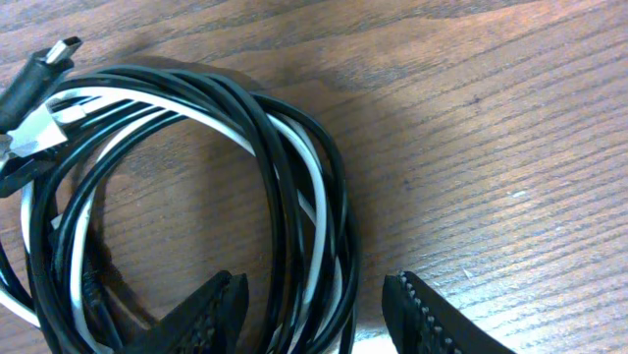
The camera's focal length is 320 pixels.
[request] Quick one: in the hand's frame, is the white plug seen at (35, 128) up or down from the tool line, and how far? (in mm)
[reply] Up: 43 millimetres.
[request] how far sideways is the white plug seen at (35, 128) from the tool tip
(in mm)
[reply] Left: 86 millimetres.
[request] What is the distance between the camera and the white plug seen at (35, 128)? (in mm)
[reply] Approximately 97 millimetres.
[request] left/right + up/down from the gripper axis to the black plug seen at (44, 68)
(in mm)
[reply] Left: 63 millimetres, then up: 62 millimetres.
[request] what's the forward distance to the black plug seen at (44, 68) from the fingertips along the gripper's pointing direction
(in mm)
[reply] Approximately 7 millimetres.
